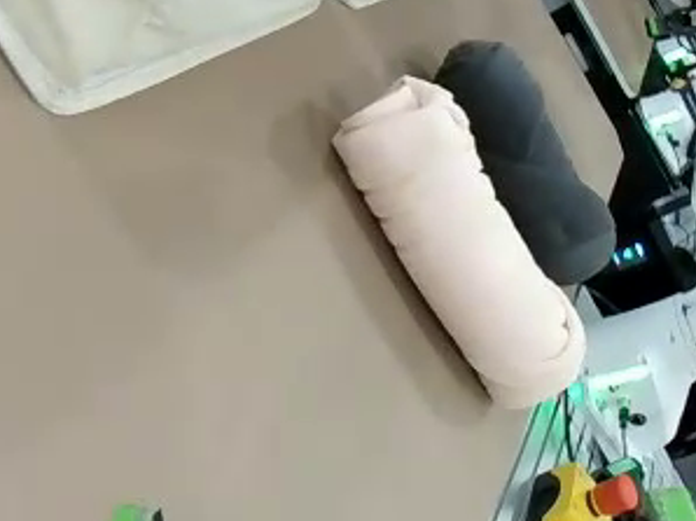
Need to know how long the cream towel is before moving on. A rough figure will do. Tell me briefly.
I make the cream towel about 214 millimeters.
For a two-finger grasp, how wide is the cream towel? A rough figure will do. Tell me briefly.
Around 72 millimeters across.
closer to camera: the cream towel or the red emergency button? Tell me briefly.
It looks like the cream towel is nearer.
